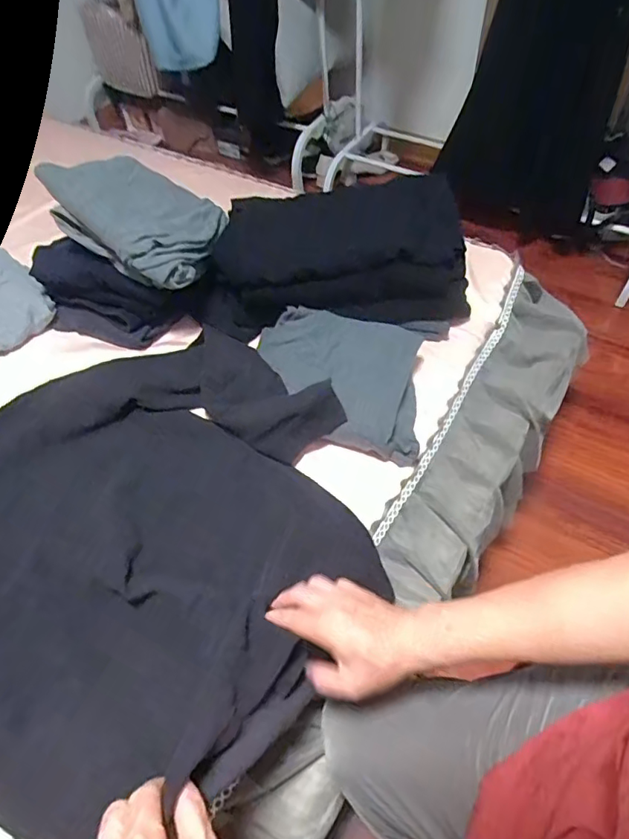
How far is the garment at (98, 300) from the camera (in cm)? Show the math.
Edges: (35, 248), (179, 321)
Real size ≈ 24.6 cm
Size in pixels = √((179 - 35)² + (321 - 248)²) = 161 px
Focal length ≈ 530 px
Depth = focal length × real size / size in pixels = 530 × 24.6 / 161 = 81.0 cm
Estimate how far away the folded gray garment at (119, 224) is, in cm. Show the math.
Edges: (34, 167), (207, 264)
Real size ≈ 29.1 cm
Size in pixels = √((207 - 34)² + (264 - 167)²) = 198 px
Depth = focal length × real size / size in pixels = 530 × 29.1 / 198 = 77.9 cm
